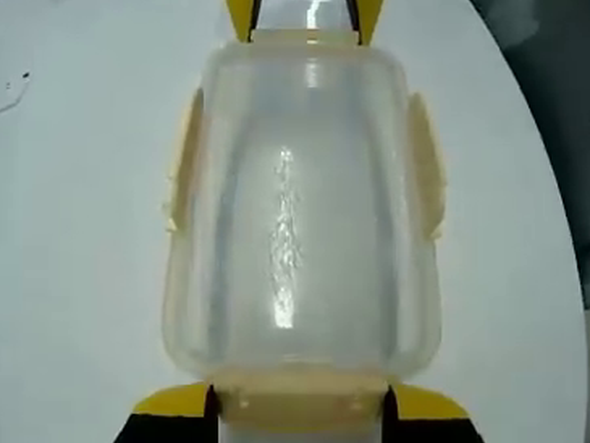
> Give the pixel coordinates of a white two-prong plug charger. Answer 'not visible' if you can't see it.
not visible
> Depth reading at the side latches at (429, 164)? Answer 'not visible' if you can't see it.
The distance between the lens and the side latches at (429, 164) is 13.4 cm.
